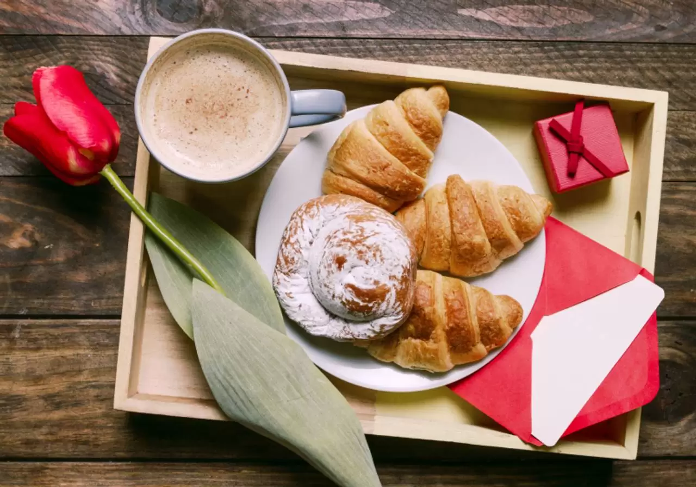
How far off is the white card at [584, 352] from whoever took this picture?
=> Approx. 23.0 inches.
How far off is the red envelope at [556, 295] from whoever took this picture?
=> Approx. 23.4 inches.
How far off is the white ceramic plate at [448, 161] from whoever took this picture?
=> Approx. 23.2 inches.
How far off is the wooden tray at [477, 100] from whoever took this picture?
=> Approx. 23.8 inches.
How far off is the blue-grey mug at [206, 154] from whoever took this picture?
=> Approx. 21.5 inches.
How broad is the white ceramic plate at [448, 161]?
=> Approx. 7.2 inches.
